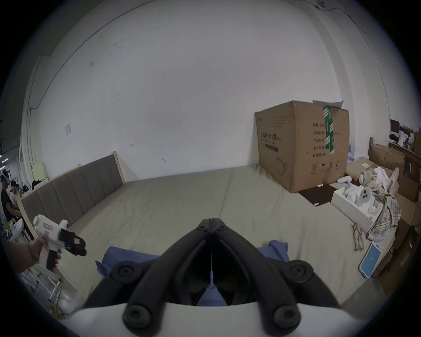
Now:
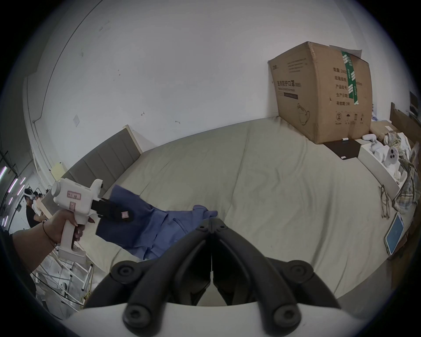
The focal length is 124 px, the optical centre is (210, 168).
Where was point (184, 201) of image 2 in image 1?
[166, 242]
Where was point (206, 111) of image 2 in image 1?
[192, 154]
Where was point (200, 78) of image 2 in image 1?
[192, 122]
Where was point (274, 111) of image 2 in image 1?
[255, 159]
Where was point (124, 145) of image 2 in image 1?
[108, 170]
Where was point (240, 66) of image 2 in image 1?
[229, 115]
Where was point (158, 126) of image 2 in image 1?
[144, 160]
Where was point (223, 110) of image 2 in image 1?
[208, 155]
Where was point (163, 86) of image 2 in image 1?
[156, 122]
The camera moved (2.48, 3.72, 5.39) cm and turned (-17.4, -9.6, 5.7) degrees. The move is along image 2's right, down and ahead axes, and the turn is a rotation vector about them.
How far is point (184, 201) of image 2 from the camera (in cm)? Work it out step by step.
Match in image 1: (166, 242)
Lens distortion: too large to triangulate
Estimated depth ≈ 44.6 cm
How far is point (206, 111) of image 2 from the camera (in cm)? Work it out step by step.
Match in image 1: (192, 154)
Lens distortion: too large to triangulate
Estimated depth ≈ 103.5 cm
